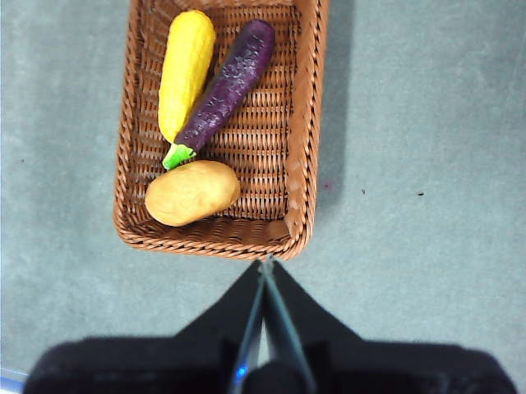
Is the potato near (201, 188) wider than 10 centimeters across? Write 1 for yes and 0 for no.
0
Estimate the width of the purple eggplant near (247, 59): is it above 5 centimeters? Write 1 for yes and 0 for no.
0
The potato near (201, 188) needs to end up where the yellow corn cob near (192, 34) is; how far left/right, up/down and forward/back should it go by the camera's axes? I need it in centimetres. A rough figure will do.
left: 1, up: 15 and forward: 3
To head to the basket near (267, 143), should the yellow corn cob near (192, 34) move down or up in the image?
down
Going from the purple eggplant near (247, 59) to the basket near (267, 143), what are the camera-frame left/right, up/down and forward/back distances? I need it in centimetres. A rough figure will do.
right: 2, down: 7 and forward: 4
